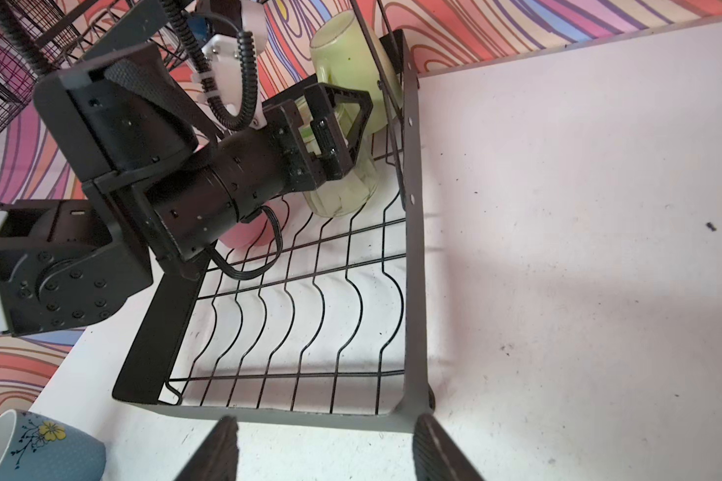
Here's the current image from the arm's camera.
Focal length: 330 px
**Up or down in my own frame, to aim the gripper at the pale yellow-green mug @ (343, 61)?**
Up.

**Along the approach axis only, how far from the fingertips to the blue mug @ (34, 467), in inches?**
5.2 in.

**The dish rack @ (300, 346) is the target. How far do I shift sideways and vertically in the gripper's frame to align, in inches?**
0.5 in to the left, then 4.7 in down.

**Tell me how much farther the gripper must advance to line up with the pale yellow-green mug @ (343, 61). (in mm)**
311 mm.

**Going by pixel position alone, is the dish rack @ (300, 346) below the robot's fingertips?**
No.

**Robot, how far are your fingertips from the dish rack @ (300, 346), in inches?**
7.9 in.

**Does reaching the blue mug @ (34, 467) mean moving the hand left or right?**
Left.

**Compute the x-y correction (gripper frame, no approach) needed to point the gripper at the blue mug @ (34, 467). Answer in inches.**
10.6 in to the left, then 9.2 in down.

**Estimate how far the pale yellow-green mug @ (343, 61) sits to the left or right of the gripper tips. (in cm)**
2.9 cm to the right.

